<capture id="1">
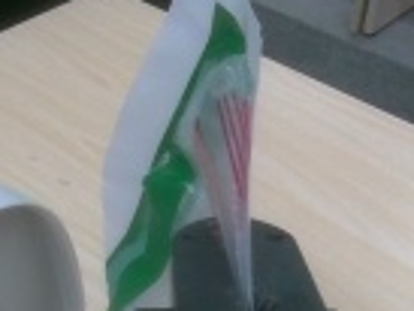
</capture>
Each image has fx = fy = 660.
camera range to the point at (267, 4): 195 cm
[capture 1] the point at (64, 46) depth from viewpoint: 54 cm
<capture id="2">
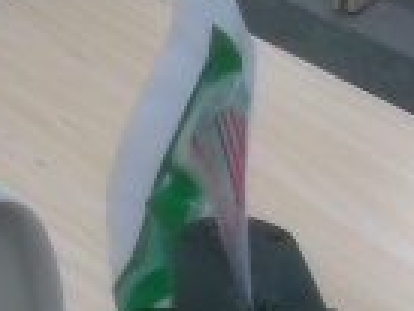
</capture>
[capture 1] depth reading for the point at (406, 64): 172 cm
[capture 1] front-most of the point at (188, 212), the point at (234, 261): The point at (234, 261)
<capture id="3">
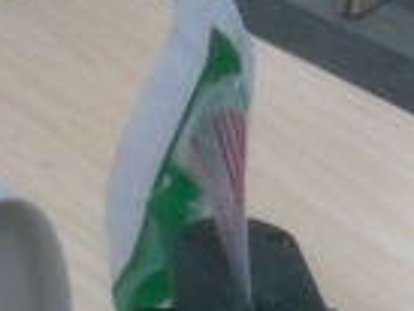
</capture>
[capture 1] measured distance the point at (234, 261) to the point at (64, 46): 47 cm
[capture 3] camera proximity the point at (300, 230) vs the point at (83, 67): The point at (300, 230)
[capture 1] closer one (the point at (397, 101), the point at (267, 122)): The point at (267, 122)
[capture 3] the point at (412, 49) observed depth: 171 cm
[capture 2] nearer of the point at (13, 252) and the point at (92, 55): The point at (13, 252)
